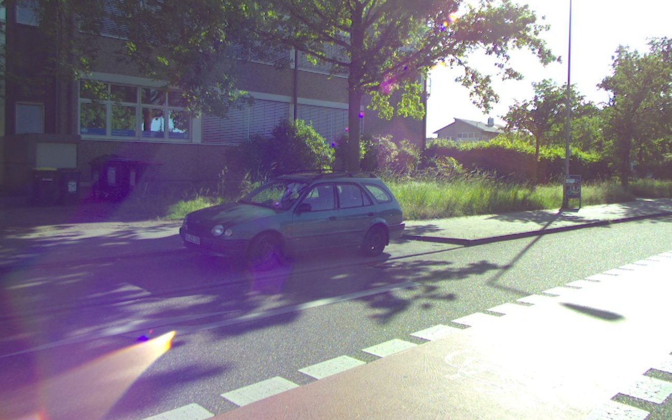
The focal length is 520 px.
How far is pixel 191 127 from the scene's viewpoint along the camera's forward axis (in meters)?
21.4

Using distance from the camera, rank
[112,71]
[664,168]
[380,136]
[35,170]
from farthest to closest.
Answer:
[664,168], [380,136], [112,71], [35,170]

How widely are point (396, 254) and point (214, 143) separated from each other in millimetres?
14393

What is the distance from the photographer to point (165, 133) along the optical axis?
20608mm

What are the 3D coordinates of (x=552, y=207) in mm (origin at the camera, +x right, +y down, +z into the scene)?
(7933, -119, 19665)

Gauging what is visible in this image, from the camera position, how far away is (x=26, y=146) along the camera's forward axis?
550 inches

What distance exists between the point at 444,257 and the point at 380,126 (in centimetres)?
2078

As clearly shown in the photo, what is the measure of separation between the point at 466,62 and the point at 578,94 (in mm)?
8500

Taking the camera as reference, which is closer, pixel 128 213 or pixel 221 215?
pixel 221 215

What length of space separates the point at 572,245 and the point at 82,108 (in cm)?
1959

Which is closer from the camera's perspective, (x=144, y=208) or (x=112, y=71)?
(x=144, y=208)

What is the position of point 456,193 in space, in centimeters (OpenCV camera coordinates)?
(399, -58, 1766)

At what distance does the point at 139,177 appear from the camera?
14.8 meters

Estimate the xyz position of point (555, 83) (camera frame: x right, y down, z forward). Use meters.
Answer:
(10.31, -5.79, 24.87)

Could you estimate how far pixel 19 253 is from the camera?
24.8 ft

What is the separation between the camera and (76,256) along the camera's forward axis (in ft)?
25.1

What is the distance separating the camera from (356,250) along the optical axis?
9.73 meters

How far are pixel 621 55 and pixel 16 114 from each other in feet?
107

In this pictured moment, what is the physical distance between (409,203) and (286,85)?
11360mm

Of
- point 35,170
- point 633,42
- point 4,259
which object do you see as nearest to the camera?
point 4,259

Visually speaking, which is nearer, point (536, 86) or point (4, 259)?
point (4, 259)

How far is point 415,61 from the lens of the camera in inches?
656

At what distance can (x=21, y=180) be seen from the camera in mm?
14544
